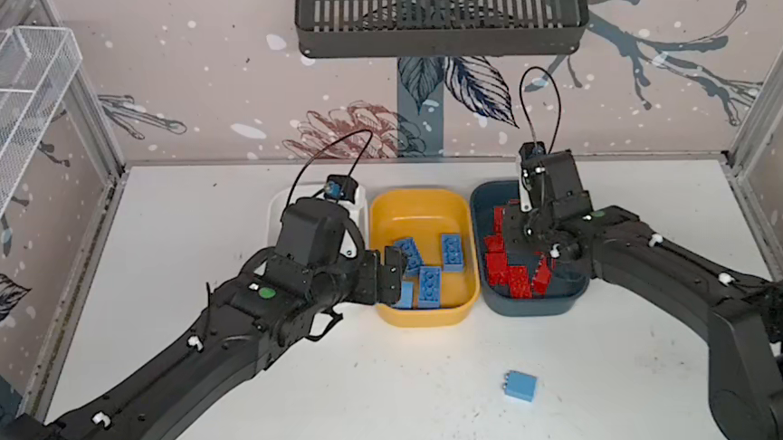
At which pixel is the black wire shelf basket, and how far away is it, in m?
(390, 8), 1.081 m
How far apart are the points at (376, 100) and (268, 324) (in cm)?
68.1
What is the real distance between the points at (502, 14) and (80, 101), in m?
0.73
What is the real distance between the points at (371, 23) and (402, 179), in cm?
30.8
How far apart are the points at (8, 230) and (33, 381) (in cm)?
23.8
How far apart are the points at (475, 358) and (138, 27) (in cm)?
74.7
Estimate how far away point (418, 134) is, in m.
1.24
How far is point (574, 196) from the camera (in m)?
0.78
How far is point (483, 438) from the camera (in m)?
0.90
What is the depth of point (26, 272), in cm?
100.6
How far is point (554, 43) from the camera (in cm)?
93.8
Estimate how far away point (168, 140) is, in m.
1.24
